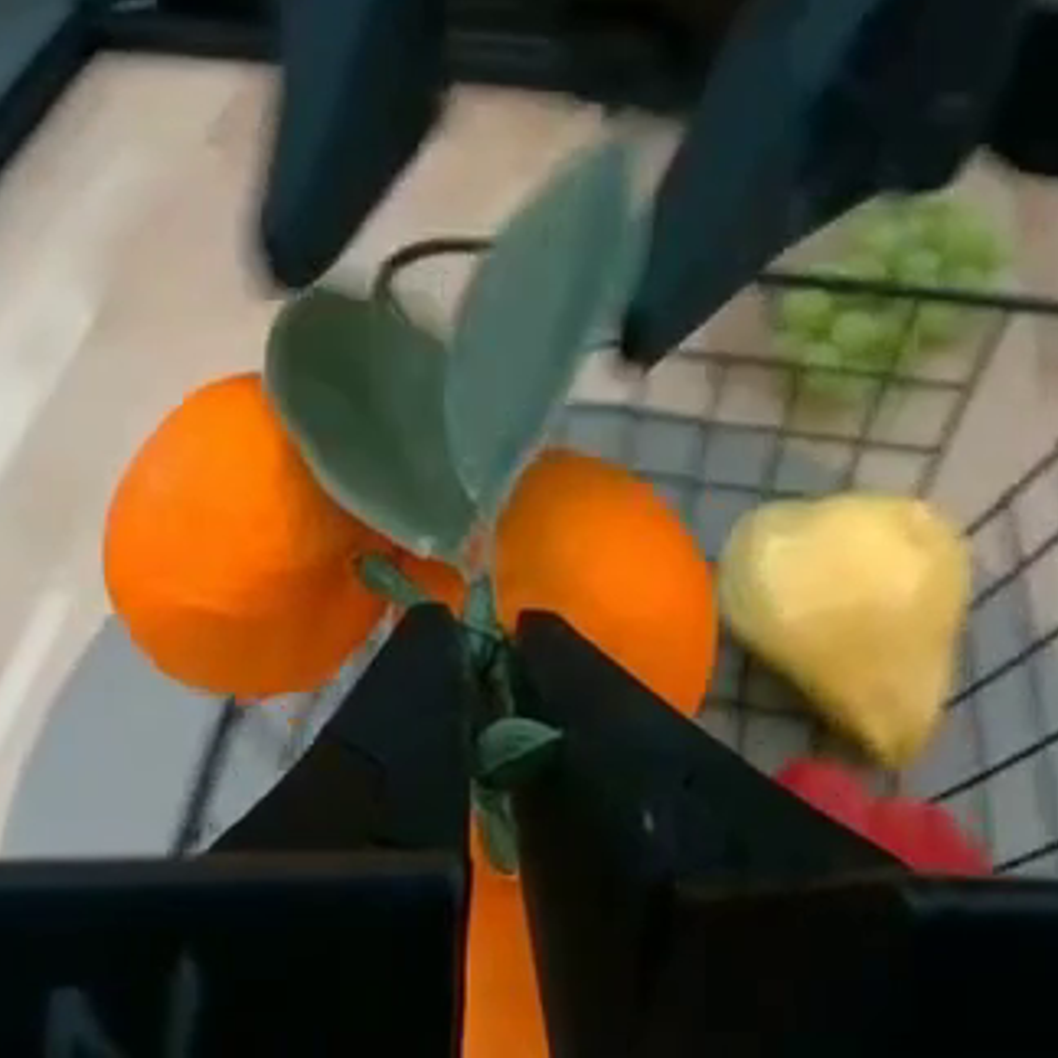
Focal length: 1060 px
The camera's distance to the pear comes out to 0.34 m.
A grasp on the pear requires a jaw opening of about 0.08 m.
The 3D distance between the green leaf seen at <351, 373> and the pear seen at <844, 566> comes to 0.24 m.
